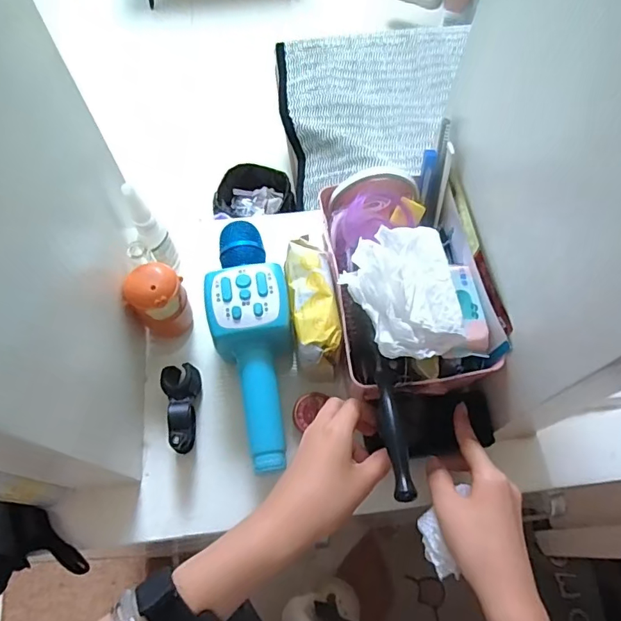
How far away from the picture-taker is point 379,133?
1292 mm

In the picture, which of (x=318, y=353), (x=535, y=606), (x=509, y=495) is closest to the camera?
(x=535, y=606)

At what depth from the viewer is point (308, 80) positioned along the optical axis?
4.441 feet

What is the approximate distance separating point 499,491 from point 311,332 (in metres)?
0.19

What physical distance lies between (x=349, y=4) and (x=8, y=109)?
2.29 metres

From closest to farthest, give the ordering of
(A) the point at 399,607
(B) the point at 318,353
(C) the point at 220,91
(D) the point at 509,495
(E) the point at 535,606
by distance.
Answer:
(E) the point at 535,606 < (D) the point at 509,495 < (B) the point at 318,353 < (A) the point at 399,607 < (C) the point at 220,91

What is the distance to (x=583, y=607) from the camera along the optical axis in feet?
3.64

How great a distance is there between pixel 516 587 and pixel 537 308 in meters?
0.20

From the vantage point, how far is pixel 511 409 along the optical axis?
390 mm

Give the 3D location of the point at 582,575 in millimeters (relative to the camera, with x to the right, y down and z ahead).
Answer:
(636, 621, 1126)

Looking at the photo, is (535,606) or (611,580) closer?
(535,606)

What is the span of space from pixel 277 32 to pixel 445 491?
2.44m

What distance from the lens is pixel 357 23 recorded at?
228.3 cm

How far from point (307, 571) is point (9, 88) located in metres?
1.13

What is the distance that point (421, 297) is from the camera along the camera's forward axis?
38.0cm

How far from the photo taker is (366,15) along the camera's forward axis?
7.394ft

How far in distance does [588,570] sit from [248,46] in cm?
244.1

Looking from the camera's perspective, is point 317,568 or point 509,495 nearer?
point 509,495

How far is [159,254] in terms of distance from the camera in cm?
50.1

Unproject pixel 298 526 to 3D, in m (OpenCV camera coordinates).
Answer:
(-0.008, 0.141, 0.315)

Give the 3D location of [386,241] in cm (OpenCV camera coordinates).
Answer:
(6.0, -5.5, 38.4)

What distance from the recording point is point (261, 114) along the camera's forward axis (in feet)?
7.91

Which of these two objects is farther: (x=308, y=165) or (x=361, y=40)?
(x=361, y=40)
